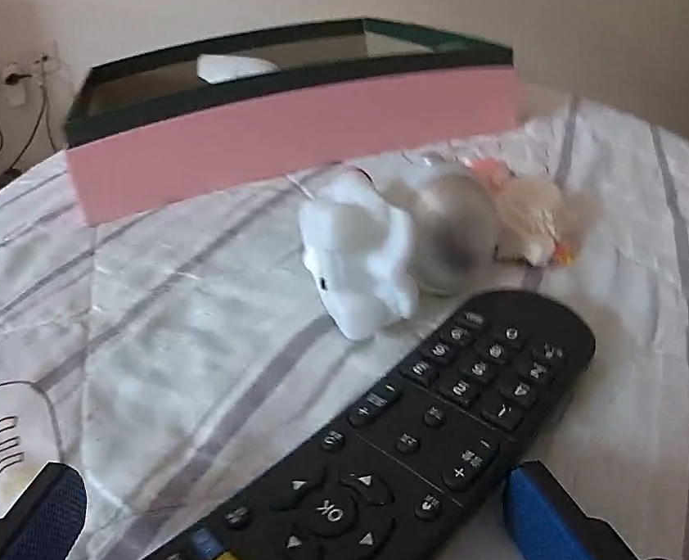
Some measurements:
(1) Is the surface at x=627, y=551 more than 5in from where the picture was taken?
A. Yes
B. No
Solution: B.
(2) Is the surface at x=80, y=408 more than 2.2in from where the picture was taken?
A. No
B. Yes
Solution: B.
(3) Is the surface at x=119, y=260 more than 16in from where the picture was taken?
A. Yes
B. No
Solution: B.
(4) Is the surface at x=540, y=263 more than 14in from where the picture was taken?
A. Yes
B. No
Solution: B.
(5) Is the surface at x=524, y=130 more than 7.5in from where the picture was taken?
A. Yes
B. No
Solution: A.
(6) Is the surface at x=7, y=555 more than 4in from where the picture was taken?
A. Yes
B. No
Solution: B.
